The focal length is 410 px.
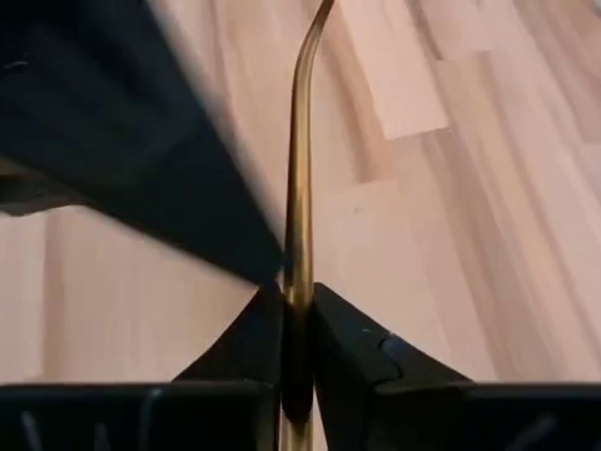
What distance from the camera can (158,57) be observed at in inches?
2.93

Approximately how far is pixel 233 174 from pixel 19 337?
23.2cm

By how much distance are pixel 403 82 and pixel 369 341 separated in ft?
0.797

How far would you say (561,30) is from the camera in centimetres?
28.5

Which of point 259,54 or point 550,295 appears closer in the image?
point 550,295

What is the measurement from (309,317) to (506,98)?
9.50 inches

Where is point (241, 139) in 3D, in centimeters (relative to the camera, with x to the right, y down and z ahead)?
(-4.1, -5.8, 27.2)

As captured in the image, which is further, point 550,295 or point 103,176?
point 550,295

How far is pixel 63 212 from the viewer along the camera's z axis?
262 millimetres

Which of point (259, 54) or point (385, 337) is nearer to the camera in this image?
point (385, 337)

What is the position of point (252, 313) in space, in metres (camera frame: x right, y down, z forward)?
(-0.010, 0.018, 0.084)

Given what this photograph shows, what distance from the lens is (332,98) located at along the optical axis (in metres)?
0.279

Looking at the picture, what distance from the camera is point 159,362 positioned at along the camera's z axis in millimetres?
224

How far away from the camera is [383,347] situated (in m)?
0.072

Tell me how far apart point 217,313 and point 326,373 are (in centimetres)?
15.6

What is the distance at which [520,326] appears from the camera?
0.726ft

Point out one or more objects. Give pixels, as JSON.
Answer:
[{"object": "gold utensil", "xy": [299, 163]}]

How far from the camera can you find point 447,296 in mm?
229
